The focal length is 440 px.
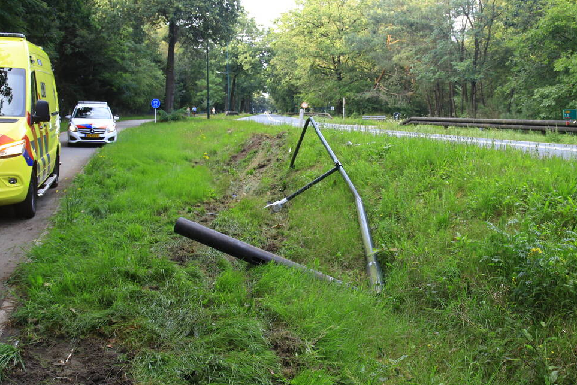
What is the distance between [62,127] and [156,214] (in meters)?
28.6

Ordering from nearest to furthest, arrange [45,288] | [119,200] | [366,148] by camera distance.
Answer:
[45,288] → [119,200] → [366,148]

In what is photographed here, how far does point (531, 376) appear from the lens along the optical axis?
3.30 metres

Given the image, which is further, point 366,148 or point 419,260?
point 366,148

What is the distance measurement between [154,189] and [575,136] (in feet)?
43.3

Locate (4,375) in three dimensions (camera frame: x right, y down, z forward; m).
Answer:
(-1.87, 1.21, 2.93)

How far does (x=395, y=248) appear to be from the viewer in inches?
211

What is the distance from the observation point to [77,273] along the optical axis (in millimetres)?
4370

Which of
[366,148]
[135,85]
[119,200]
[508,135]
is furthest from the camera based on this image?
[135,85]

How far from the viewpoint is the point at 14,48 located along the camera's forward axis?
25.8 ft

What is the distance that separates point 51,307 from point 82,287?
0.45 m

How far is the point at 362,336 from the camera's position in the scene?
12.2 ft

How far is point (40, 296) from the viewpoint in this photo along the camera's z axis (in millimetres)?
4002

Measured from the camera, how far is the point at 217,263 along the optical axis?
5.21 m

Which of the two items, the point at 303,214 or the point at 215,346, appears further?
the point at 303,214

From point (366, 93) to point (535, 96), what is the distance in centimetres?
2223

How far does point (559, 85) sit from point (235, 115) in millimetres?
34470

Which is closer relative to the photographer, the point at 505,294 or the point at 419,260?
the point at 505,294

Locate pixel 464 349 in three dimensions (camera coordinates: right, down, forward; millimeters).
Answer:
(1492, 1339, 3720)

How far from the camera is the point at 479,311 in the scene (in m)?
4.04

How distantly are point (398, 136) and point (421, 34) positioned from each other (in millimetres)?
34901

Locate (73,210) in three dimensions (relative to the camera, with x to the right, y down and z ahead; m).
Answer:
(-3.28, 0.28, 6.79)

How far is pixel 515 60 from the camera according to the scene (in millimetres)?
32650
